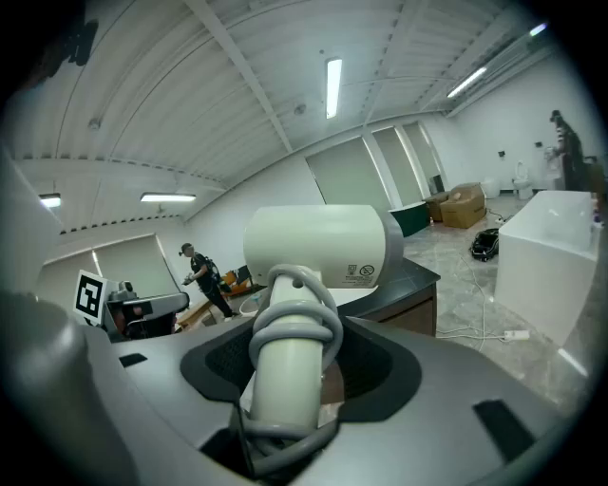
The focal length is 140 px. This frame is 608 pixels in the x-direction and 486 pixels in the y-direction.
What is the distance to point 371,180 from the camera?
2.99m

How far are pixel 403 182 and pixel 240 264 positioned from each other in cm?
462.6

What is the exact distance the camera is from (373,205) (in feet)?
10.19

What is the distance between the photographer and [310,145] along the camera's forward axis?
2.94m

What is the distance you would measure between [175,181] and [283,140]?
6.678ft

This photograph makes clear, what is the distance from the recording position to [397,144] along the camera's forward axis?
265.1 centimetres

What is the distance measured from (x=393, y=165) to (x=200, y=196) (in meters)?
4.87

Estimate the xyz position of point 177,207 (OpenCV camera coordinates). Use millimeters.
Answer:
(-3177, -1018, 2918)

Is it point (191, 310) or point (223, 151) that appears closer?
point (223, 151)

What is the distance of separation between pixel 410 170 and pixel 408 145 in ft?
2.02

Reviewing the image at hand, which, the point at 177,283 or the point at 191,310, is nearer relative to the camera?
the point at 191,310

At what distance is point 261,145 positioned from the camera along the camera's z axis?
2370 mm

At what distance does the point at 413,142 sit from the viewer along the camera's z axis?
253.6 cm

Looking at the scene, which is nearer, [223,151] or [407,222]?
[223,151]

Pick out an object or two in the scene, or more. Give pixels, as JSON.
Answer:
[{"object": "barrel", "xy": [319, 250]}, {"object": "grey cord", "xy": [295, 327]}]

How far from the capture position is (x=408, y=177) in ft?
9.20

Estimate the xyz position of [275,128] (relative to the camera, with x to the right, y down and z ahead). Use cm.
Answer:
(-45.7, -203.2, 202.6)

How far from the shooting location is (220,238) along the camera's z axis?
3.61m
